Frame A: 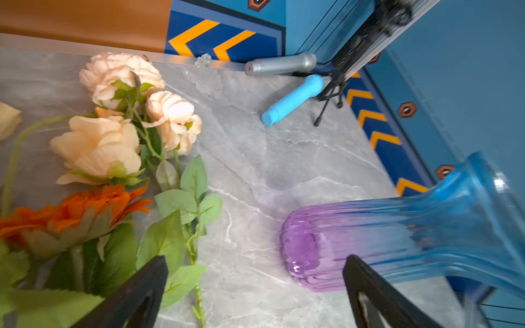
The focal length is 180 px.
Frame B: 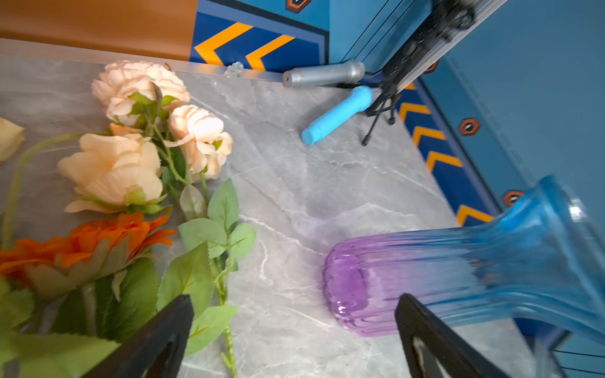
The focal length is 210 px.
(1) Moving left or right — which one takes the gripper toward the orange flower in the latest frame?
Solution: Left.
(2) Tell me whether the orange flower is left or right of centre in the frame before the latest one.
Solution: Left.
